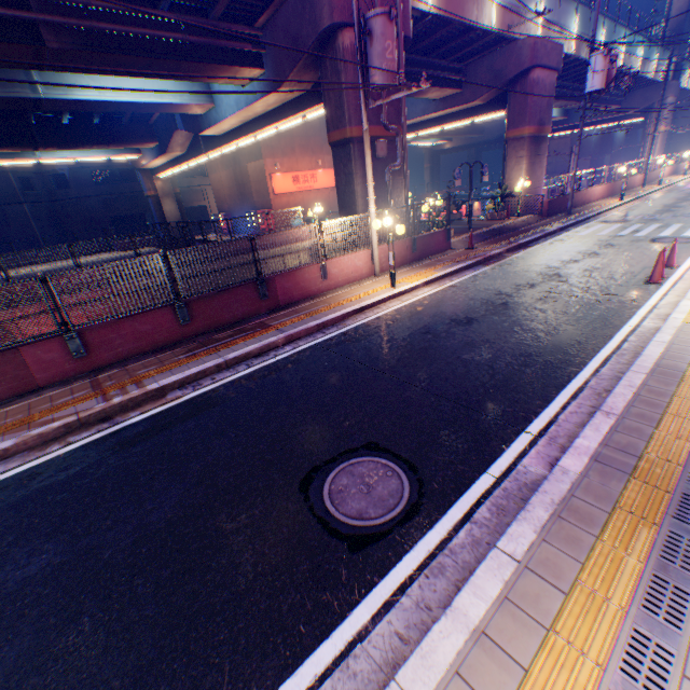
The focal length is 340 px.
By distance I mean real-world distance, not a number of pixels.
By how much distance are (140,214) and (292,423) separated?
52.7 metres

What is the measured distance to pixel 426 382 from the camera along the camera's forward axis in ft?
20.5

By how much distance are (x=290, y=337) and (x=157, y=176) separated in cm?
3442

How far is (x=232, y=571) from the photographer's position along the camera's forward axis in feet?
11.3

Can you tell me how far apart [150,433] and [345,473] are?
3540 mm

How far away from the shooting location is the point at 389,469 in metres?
4.45

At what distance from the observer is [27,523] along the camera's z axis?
171 inches

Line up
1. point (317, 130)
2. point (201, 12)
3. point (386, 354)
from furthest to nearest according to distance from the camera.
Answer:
point (317, 130) > point (201, 12) > point (386, 354)

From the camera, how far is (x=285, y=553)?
3570 mm

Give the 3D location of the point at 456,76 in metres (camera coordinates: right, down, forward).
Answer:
(6.70, -16.14, 20.70)

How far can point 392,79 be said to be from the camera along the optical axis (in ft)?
31.3

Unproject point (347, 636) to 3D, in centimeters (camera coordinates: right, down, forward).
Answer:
(2, 240, 284)

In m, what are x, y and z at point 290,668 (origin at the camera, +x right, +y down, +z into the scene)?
(-0.43, 2.53, 2.69)

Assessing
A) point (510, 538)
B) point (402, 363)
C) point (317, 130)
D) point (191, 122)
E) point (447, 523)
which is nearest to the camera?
point (510, 538)

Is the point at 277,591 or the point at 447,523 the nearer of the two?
the point at 277,591

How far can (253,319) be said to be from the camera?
32.6 ft

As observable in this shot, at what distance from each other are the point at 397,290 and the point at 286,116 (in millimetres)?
11294

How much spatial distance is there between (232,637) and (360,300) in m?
8.61

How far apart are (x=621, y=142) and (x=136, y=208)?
7671cm

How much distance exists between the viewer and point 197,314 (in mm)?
9094

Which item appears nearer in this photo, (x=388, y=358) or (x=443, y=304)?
(x=388, y=358)

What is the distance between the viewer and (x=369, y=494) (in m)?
4.13

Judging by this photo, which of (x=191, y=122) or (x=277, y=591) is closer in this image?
(x=277, y=591)
